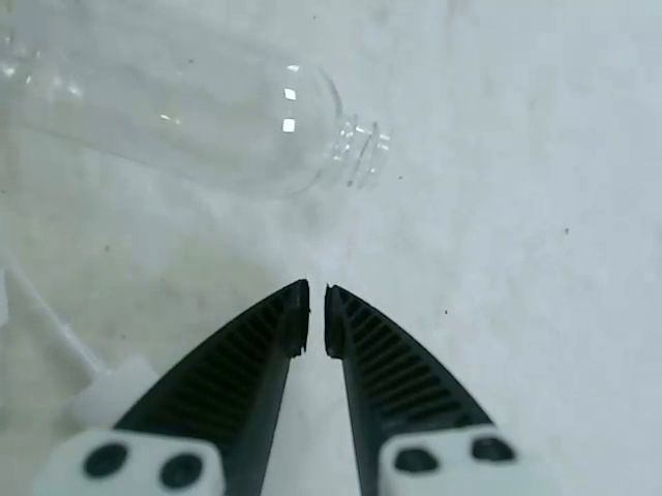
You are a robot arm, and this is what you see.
What depth does the camera see the spot at pixel column 58, row 158 at? Answer: 15 cm
distance from camera to the spot at pixel column 548, row 180? Answer: 17 cm
Estimate the real-world distance between the spot at pixel column 548, row 180 and the spot at pixel column 342, row 189. Answer: 8 cm
